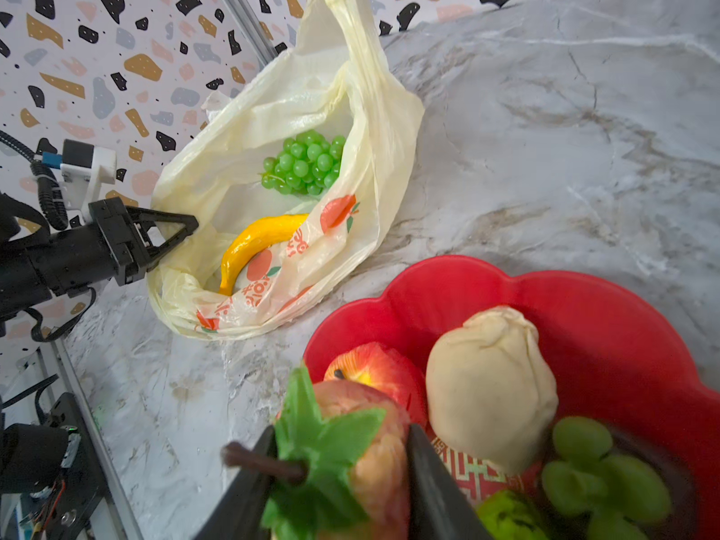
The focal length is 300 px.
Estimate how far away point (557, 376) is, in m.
0.190
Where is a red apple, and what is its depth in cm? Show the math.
Location: (376, 369)
Edge pixels: (339, 354), (425, 395)
Size in pixels = √((425 - 339)² + (395 - 354)²) = 95 px
Real size ≈ 5.6 cm
Depth = focal length × real size / size in pixels = 300 × 5.6 / 95 = 17.7 cm
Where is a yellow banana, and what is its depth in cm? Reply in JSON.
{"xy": [258, 239], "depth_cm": 37.8}
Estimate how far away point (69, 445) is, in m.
0.362
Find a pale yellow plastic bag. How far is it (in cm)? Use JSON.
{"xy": [291, 103], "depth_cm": 32.7}
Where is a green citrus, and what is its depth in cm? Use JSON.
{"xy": [509, 517], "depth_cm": 13.7}
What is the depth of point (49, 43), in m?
0.497
